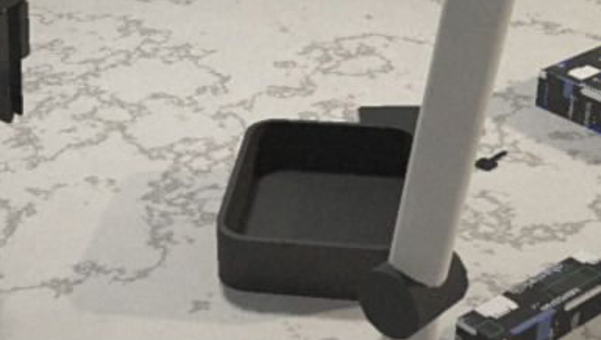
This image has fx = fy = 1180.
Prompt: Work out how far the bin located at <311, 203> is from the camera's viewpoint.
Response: 1.32 m

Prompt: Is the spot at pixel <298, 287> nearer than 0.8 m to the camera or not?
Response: No

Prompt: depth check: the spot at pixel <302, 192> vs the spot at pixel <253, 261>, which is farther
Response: The spot at pixel <302, 192>

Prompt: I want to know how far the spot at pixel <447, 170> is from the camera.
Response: 0.77 m

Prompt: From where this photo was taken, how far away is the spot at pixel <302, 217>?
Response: 1.30 m

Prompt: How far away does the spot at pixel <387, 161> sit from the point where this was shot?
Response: 1.38 m

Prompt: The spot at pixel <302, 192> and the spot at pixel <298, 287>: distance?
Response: 0.20 m

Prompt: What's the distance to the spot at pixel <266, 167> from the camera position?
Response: 1.39 m

